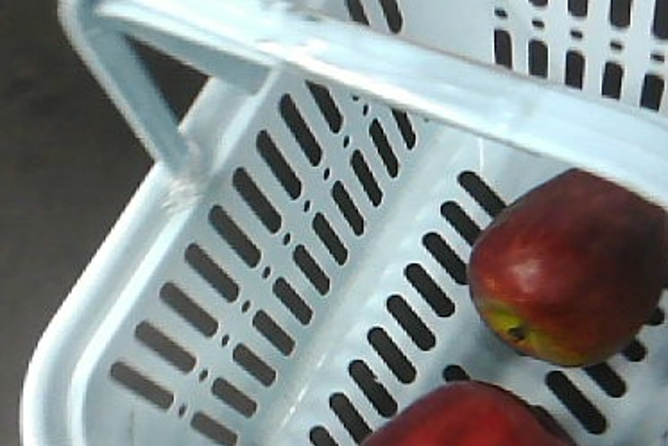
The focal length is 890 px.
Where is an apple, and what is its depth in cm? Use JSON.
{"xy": [570, 267], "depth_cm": 30.9}
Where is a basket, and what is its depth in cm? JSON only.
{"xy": [271, 300], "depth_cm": 36.8}
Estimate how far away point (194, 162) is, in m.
0.297
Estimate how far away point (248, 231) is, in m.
0.340
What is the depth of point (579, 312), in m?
0.313
